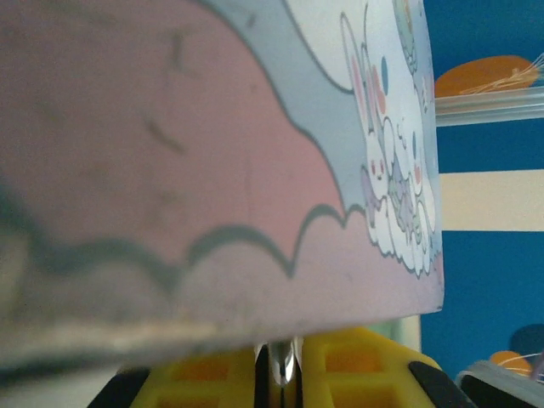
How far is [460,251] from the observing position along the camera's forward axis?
598mm

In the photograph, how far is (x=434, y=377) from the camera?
0.059 metres

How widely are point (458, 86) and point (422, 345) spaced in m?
0.465

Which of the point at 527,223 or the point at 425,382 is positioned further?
the point at 527,223

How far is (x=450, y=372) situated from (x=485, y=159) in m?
0.385

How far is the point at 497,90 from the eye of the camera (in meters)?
0.595

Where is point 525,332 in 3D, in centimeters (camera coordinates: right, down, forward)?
(41.3, 21.1, 53.9)

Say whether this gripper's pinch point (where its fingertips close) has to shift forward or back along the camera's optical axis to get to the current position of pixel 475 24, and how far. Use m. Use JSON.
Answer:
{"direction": "forward", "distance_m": 0.361}

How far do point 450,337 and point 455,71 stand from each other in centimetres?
45.2

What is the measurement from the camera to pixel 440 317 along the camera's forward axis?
1.914ft

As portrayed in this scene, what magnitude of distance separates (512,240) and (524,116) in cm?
22.8

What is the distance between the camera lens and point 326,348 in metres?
0.071

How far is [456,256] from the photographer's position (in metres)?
0.597

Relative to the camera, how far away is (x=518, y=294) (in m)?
0.554

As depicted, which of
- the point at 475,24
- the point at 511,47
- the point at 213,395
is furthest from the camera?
the point at 511,47

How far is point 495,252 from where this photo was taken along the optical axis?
1.900 feet

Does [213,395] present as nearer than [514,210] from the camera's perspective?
Yes

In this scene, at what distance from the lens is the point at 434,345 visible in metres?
0.576

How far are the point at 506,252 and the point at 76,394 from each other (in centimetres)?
66.6

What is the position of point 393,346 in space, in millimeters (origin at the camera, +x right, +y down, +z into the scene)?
(26, 30, 71)

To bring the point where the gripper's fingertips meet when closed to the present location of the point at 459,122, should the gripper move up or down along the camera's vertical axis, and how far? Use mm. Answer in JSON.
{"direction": "up", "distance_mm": 191}

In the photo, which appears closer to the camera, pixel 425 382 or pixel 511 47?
pixel 425 382

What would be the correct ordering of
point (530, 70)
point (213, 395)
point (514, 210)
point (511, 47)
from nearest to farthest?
point (213, 395)
point (511, 47)
point (530, 70)
point (514, 210)

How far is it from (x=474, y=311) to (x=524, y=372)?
108mm

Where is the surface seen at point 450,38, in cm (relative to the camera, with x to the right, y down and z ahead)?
(26.0, -24.1, 48.4)

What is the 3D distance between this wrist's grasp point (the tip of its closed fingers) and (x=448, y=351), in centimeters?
60.2

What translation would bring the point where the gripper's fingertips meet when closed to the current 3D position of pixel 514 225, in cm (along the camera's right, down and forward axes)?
(42.2, 0.4, 48.5)
